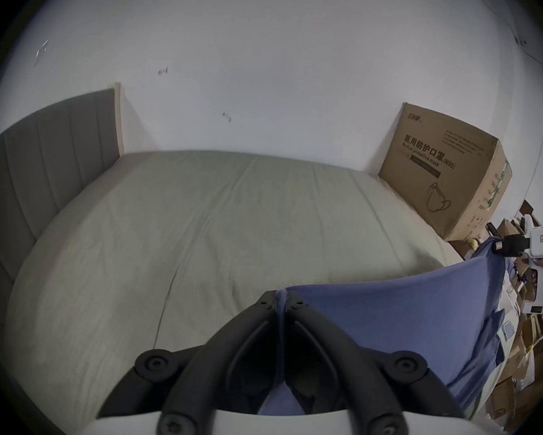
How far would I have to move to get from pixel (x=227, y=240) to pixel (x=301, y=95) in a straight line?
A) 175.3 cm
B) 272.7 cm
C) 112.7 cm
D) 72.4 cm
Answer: D
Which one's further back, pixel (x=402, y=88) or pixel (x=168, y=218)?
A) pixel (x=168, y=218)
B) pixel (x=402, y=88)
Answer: B
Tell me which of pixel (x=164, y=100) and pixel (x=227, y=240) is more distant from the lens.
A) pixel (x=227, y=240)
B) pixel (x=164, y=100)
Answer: B
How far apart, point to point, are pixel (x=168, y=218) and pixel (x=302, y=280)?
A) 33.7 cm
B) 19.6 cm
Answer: A
